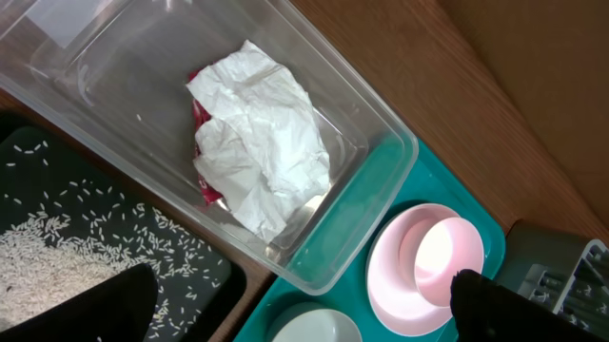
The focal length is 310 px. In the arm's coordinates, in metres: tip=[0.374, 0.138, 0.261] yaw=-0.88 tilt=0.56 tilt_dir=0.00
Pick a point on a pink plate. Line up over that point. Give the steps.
Pink plate: pixel (409, 316)
Spot straight below the gripper: (220, 198)
Error right in the image ≈ 0.268 m
Error up in the image ≈ -0.185 m
Image right, in the arm's axes = (cos(yaw), sin(yaw)) = (cos(-0.88), sin(-0.88)) = (0.637, -0.771)
Image up, in the arm's axes = (-sin(yaw), cos(yaw)) = (0.771, 0.637)
Move = error right · image right + error up · image up = 0.268 · (0.637, -0.771) + (-0.185) · (0.771, 0.637) = (0.028, -0.324) m
New position = tip + move = (0.374, 0.138) + (0.028, -0.324) = (0.402, -0.186) m
Length of the move = √(0.028² + (-0.324)²) = 0.325 m
Lined up already (within 0.02 m)? 0.325 ≥ 0.02, so no
